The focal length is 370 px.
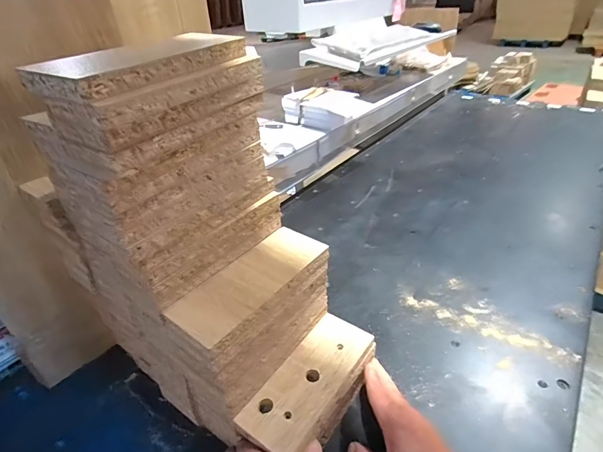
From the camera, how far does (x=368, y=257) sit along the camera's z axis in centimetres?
65.3

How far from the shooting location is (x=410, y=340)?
508 mm

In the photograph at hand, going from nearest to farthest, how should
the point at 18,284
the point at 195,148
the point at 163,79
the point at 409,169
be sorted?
the point at 163,79
the point at 195,148
the point at 18,284
the point at 409,169

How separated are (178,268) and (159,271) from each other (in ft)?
0.058

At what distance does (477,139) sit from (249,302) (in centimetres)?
101.3

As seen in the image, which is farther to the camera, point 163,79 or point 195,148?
point 195,148

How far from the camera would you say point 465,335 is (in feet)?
1.651

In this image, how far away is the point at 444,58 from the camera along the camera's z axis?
1.525m

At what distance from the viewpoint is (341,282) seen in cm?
60.7

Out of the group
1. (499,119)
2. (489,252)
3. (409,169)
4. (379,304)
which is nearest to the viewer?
(379,304)

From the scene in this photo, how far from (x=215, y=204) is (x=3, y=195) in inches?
8.75

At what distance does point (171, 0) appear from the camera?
1.462 ft

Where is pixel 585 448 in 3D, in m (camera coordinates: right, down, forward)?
(0.983, 0.770, 1.263)

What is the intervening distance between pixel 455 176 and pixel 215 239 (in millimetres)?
753

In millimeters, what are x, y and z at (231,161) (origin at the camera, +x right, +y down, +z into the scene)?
(-65, -60, 339)

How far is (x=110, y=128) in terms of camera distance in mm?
231

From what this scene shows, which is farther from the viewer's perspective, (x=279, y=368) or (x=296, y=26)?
(x=296, y=26)

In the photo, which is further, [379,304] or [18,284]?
[379,304]

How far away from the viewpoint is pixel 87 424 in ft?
1.419

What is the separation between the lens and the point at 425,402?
0.430 m

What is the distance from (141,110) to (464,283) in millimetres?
538

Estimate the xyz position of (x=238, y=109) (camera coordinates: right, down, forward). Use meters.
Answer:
(-0.057, -0.105, 0.329)

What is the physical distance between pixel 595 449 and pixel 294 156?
1452 millimetres
